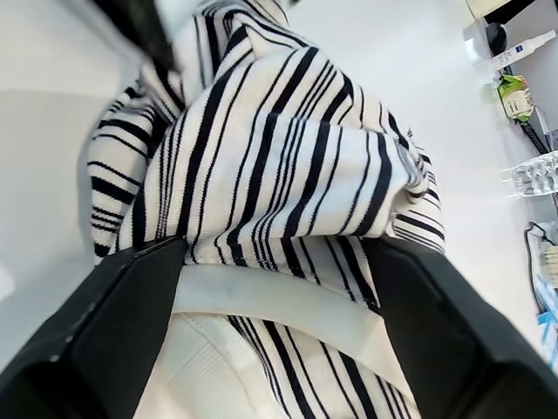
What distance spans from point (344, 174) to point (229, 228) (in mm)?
43

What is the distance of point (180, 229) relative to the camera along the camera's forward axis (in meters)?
0.09

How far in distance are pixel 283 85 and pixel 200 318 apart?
8.9 centimetres

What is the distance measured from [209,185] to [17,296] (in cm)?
6.7

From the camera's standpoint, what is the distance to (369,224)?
0.277 ft

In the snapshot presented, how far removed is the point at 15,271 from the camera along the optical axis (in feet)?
0.26

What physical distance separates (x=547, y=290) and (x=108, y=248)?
63.4cm

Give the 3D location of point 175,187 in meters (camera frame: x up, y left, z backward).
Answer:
(0.013, 0.034, -0.089)

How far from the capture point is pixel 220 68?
0.10 m

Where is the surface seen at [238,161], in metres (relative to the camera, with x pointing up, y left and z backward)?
(0.022, 0.013, -0.091)

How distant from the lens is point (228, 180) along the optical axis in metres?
0.09

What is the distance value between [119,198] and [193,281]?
0.129 ft

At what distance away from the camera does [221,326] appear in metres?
0.10

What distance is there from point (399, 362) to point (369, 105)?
95mm

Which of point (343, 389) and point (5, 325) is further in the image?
point (343, 389)

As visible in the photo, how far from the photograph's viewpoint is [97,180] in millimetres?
93

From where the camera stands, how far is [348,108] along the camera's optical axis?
10.1cm

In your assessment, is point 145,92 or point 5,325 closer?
point 5,325

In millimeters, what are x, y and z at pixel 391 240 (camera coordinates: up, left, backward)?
(-5, -37, -86)

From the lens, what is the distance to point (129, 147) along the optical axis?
9.5 centimetres
